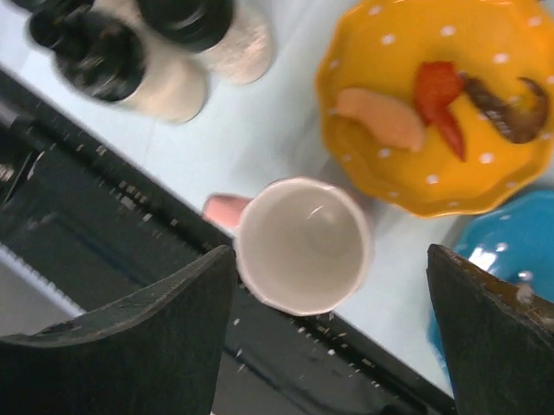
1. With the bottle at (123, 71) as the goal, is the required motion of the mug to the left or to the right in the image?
left
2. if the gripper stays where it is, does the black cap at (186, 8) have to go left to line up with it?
no
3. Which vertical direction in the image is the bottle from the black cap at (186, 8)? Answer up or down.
down
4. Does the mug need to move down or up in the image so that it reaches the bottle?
up
